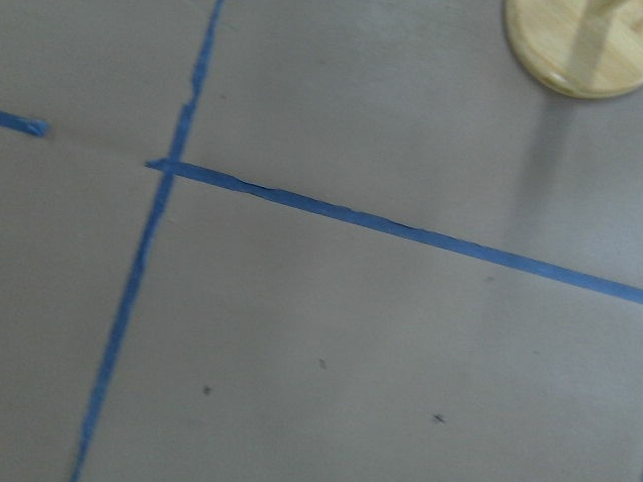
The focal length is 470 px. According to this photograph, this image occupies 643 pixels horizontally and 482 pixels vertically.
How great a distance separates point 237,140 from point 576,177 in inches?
9.87

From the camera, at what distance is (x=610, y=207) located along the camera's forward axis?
0.347 m

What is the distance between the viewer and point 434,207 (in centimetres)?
34.0

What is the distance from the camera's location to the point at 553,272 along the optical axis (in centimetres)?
34.4

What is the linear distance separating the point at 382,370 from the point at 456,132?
181 millimetres

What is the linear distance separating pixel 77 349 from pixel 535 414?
0.332 metres

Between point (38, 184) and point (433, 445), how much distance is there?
0.336m

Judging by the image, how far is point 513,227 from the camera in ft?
1.125

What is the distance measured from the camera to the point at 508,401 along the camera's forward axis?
342 millimetres

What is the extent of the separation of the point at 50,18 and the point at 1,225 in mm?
150

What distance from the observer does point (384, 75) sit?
0.339 metres

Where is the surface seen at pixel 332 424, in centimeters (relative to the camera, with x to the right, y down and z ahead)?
(0.8, 13.2, 33.5)

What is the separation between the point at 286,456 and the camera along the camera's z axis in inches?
13.14

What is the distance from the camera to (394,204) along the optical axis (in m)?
0.339

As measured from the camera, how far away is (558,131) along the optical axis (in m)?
0.345

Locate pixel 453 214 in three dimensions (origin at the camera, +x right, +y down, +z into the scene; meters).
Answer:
(0.096, -0.019, 0.341)

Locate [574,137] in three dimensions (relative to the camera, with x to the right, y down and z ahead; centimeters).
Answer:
(18.8, -7.6, 34.6)

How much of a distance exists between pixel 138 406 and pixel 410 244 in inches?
8.86
